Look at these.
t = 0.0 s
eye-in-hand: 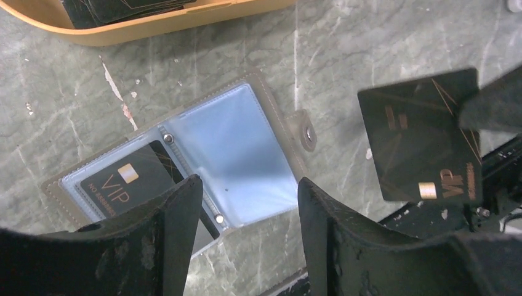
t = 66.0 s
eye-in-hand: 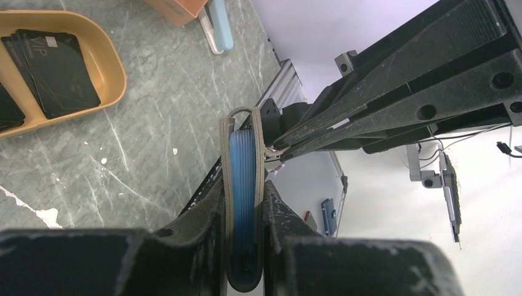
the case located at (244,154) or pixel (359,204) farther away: pixel (359,204)
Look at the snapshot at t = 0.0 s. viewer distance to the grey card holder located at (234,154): 18.7 cm
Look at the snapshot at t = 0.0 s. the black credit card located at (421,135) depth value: 14.3 cm
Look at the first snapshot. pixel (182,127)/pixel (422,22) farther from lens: pixel (422,22)
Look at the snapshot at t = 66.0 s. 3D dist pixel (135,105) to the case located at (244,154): 31.3 cm
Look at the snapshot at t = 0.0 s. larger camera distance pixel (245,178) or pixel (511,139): pixel (511,139)
